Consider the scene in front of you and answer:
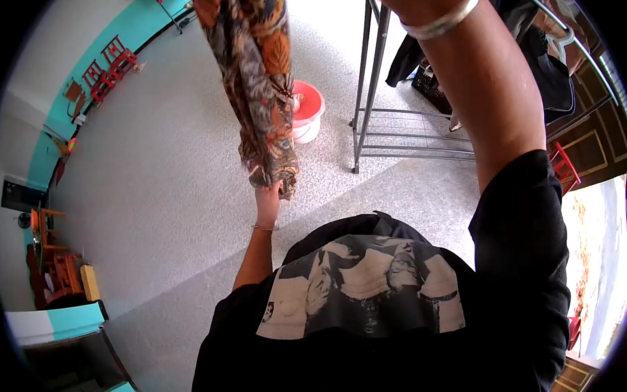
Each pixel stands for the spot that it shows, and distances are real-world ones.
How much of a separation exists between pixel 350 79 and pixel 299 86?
0.57 meters

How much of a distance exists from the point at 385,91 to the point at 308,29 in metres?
1.23

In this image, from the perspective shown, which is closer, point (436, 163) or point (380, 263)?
point (380, 263)

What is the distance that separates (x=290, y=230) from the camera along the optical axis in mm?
1429

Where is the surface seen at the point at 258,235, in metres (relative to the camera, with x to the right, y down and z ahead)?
(-0.121, 0.087, 0.462)

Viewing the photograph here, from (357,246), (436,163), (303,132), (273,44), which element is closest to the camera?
(273,44)

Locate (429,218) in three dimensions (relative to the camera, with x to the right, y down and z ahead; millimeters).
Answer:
(794, 146, 1320)

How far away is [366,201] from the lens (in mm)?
1405

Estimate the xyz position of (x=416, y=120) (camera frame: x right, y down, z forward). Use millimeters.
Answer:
(810, -605, 1485)

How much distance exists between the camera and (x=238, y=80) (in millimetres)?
191

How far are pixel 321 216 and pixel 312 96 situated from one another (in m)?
0.78

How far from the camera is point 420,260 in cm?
21.7

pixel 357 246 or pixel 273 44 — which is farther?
pixel 357 246

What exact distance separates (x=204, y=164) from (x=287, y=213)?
826mm

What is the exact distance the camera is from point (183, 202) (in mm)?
1527

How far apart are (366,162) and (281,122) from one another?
49.16 inches

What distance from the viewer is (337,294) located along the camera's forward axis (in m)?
0.20

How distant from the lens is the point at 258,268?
422mm

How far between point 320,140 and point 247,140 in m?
1.20

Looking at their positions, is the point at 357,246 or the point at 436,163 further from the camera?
the point at 436,163

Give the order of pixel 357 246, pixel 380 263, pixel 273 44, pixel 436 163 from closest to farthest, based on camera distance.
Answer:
pixel 273 44
pixel 380 263
pixel 357 246
pixel 436 163

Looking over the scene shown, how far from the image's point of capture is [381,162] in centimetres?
144.1

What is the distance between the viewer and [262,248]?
45.2cm
